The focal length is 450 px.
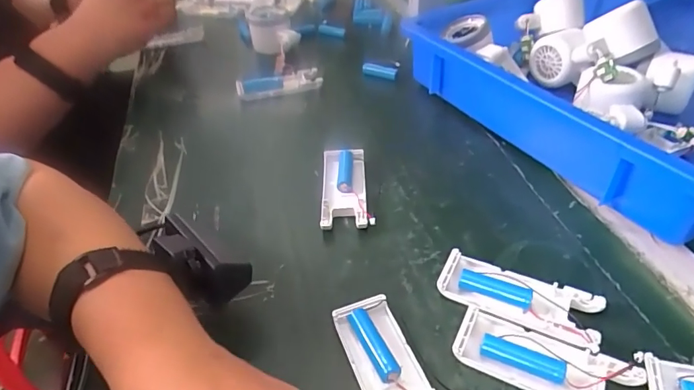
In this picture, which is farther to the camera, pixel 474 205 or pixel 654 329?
pixel 474 205

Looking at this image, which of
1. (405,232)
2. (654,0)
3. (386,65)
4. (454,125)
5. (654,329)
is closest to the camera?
(654,329)

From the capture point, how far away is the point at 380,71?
1.863 feet

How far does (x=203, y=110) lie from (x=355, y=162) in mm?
221

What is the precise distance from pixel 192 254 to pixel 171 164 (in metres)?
0.221

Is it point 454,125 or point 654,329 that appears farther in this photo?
point 454,125

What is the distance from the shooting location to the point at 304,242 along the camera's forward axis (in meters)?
0.372

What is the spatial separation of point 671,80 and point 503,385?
337 mm

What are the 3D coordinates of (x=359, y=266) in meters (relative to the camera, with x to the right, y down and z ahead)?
(0.010, 0.055, 0.352)

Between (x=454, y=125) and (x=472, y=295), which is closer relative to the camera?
(x=472, y=295)

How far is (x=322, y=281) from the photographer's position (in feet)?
1.125

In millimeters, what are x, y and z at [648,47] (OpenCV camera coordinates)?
(292, -142, 437)

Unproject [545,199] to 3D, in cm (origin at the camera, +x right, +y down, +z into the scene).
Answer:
(17.2, 0.4, 39.2)

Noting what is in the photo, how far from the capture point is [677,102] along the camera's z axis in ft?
1.440

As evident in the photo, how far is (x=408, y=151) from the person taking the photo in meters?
0.461

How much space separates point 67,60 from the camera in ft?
1.756

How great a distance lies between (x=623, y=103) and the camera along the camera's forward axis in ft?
1.365

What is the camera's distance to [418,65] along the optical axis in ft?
1.721

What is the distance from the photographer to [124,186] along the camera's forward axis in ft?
1.524

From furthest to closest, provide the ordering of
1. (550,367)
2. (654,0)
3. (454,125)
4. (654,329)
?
(654,0), (454,125), (654,329), (550,367)

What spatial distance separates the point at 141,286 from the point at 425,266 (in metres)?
0.201

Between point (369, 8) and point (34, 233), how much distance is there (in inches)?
22.53

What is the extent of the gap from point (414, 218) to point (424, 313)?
93mm
